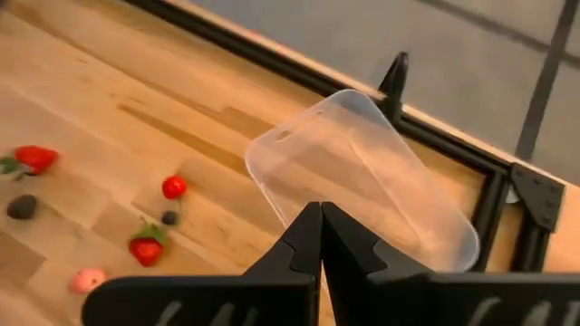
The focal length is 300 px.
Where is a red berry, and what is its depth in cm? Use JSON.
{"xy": [174, 186], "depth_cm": 33.5}
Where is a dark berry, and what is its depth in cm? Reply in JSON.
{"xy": [21, 209], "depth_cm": 31.0}
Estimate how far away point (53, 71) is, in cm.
38.5
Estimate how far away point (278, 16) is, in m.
1.481
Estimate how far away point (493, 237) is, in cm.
33.1
